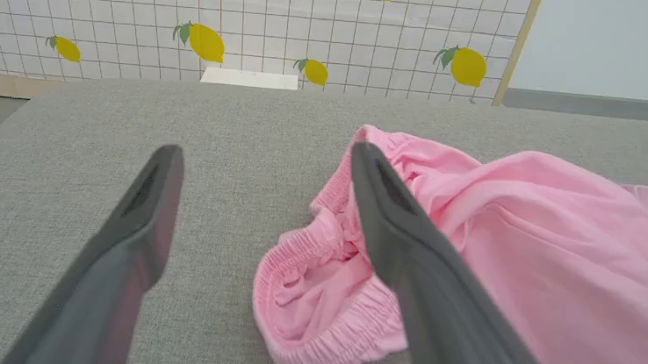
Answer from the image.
Tell me how far into the scene the spot at pixel [602, 358] sits, measured from the camera. Round it. Answer in a sentence.
The camera depth at the spot at pixel [602, 358] is 23 centimeters.
is the spot at pixel [413, 42] closer than 200 centimeters to the camera
Yes or no?
Yes
The spot at pixel [26, 40] is how far from the spot at pixel [634, 313]? Round it. Answer in a sentence.
The segment joining the spot at pixel [634, 313] and the spot at pixel [26, 40] has a length of 104 centimeters.
